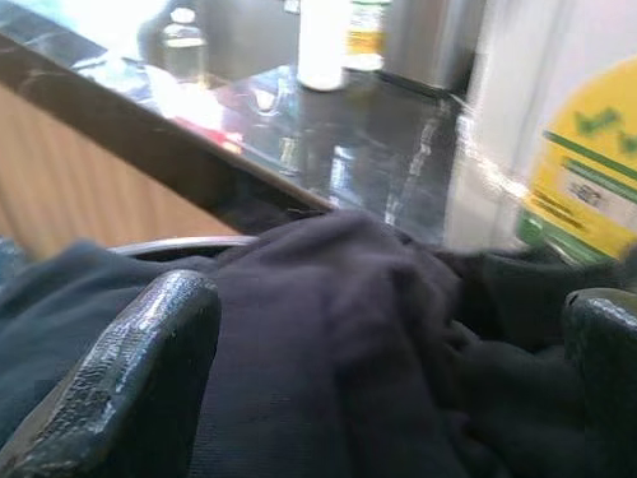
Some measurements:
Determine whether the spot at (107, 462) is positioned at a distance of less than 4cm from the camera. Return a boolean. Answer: False
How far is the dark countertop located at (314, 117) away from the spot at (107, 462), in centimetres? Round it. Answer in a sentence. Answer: Going straight from the dark countertop located at (314, 117) to the spot at (107, 462) covers 61cm.
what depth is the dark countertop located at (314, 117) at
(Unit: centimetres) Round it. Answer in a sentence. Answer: The dark countertop located at (314, 117) sits 64cm from the camera.
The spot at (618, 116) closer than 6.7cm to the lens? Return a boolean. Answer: False
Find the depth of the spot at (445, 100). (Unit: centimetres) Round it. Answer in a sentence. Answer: The spot at (445, 100) appears at a camera distance of 69cm.
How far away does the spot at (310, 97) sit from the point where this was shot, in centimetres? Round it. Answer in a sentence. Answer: The distance from the camera to the spot at (310, 97) is 69cm.
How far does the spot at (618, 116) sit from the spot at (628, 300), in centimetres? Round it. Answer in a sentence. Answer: Between the spot at (628, 300) and the spot at (618, 116), the distance is 8cm.
